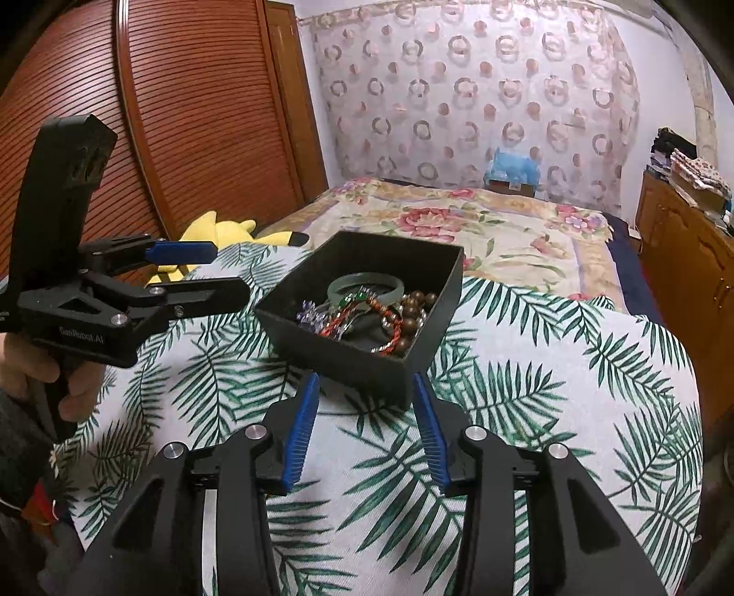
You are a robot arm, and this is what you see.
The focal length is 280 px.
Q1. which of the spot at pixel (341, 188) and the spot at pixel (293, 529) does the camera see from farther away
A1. the spot at pixel (341, 188)

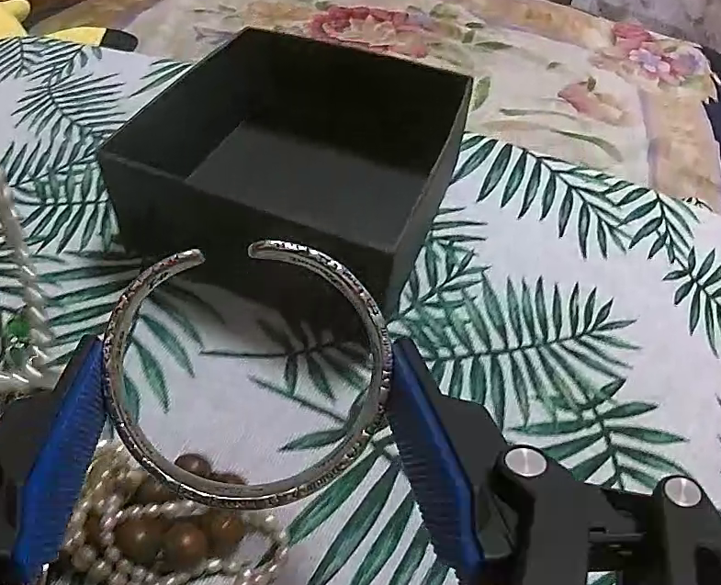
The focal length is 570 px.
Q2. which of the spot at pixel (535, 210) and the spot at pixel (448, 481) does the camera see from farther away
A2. the spot at pixel (535, 210)

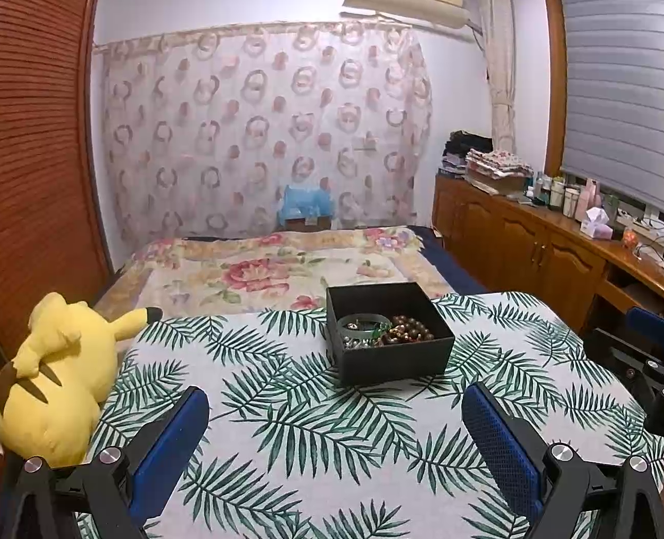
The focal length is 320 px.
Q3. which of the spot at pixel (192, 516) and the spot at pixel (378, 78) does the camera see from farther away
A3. the spot at pixel (378, 78)

